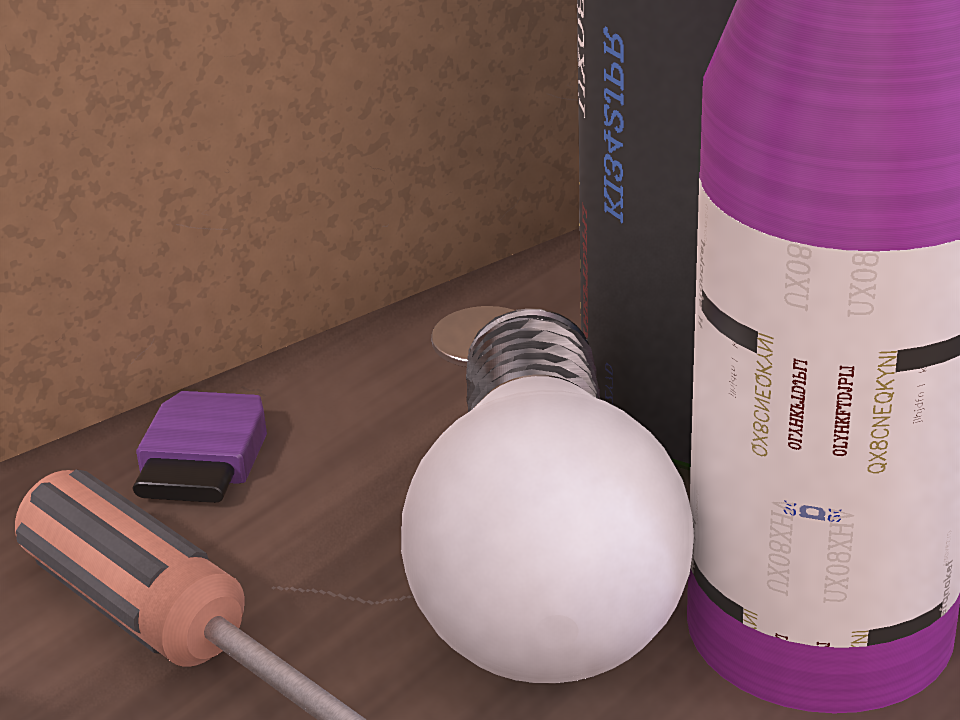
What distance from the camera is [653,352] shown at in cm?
34.4

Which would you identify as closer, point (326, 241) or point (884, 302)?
point (884, 302)

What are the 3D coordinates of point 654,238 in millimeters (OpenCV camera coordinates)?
(33, -23, 330)

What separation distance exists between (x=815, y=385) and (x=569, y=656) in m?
0.061

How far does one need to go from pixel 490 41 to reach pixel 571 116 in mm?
36

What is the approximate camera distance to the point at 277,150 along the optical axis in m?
0.381

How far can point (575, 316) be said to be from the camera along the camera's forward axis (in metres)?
0.412

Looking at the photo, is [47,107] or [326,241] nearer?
[47,107]

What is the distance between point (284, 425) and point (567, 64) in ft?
0.380

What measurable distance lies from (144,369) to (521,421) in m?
0.126

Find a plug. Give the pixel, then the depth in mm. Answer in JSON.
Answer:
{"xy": [200, 446], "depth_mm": 360}

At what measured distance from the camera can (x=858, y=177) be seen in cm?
24.4

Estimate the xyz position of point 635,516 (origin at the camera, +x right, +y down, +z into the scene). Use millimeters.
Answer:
(25, 25, 281)

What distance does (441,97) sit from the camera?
403 mm

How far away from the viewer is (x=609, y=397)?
1.184ft

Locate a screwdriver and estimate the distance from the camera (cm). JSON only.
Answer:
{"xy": [151, 582], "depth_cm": 30.7}

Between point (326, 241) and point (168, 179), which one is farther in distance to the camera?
point (326, 241)

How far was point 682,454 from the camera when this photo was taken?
352mm

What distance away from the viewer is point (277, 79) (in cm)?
37.4
